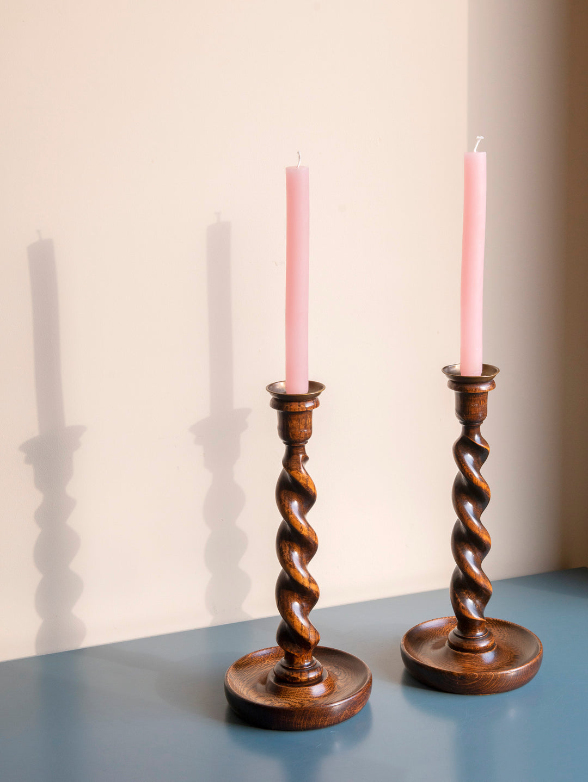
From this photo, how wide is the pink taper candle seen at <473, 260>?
19 mm
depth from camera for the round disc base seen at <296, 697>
970 mm
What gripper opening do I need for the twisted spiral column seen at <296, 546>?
35 mm
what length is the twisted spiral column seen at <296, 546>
245 mm
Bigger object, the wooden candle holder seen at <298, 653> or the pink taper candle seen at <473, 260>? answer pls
the wooden candle holder
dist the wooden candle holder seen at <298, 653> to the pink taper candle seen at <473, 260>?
387 mm
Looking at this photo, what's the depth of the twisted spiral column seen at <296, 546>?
975 mm
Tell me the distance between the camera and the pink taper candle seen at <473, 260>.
1022 mm
